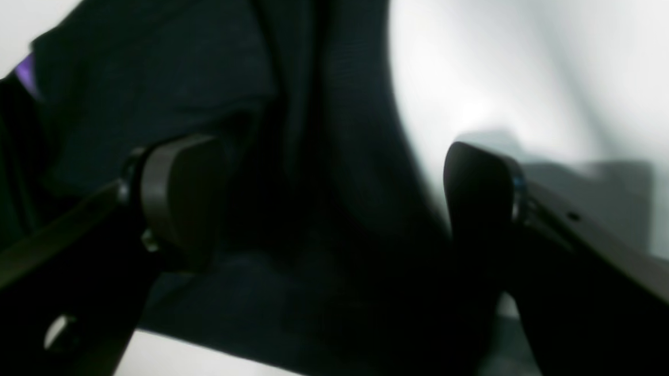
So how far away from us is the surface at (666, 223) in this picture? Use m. 0.095
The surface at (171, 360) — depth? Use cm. 23.3
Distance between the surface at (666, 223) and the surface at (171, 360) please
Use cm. 28.8
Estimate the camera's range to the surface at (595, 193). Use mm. 101
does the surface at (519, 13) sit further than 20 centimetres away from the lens Nope
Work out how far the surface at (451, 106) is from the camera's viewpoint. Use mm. 113
